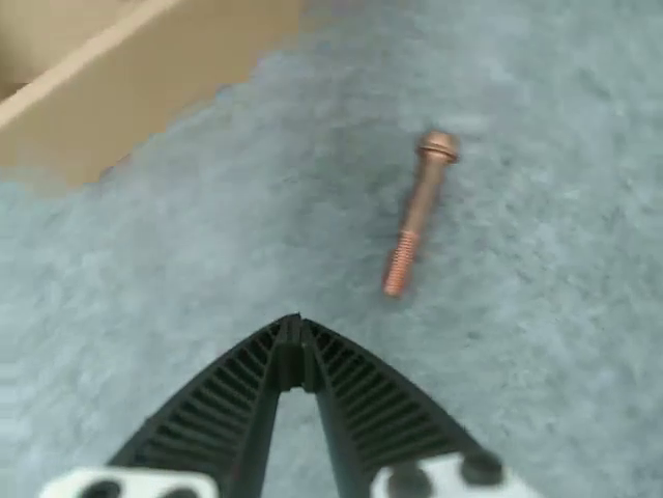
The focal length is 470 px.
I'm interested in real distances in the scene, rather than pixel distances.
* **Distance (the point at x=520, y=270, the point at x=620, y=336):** 0.052 m
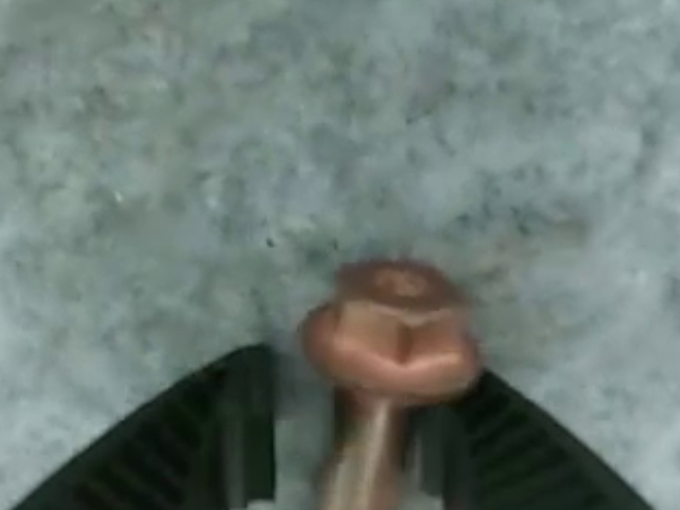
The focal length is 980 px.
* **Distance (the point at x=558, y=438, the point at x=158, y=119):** 0.057 m
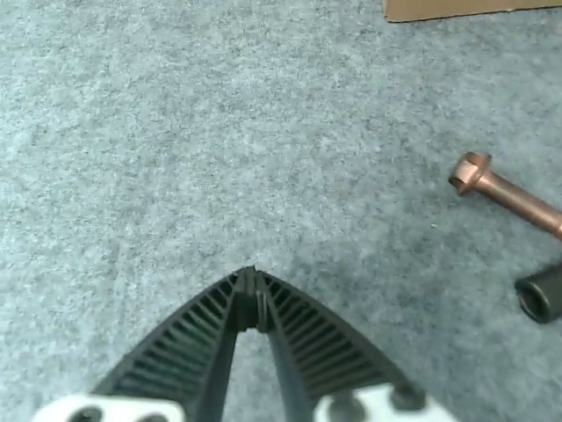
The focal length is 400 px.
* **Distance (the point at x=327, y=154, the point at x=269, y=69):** 0.061 m
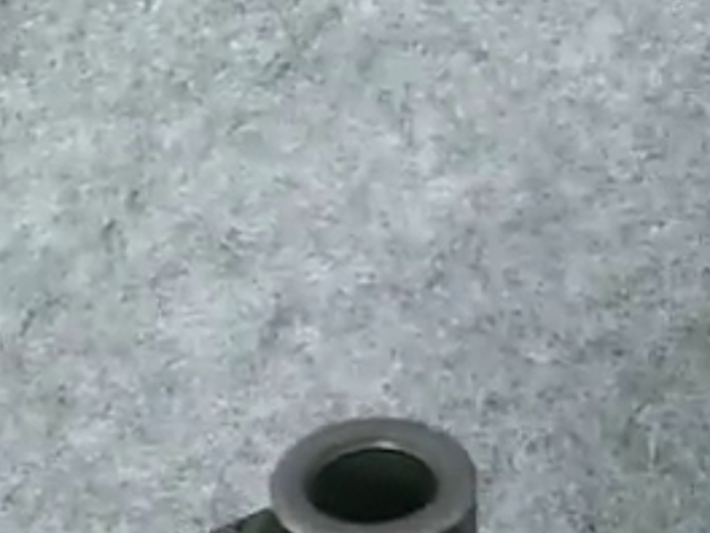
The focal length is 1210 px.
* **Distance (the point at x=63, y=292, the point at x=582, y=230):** 0.120 m
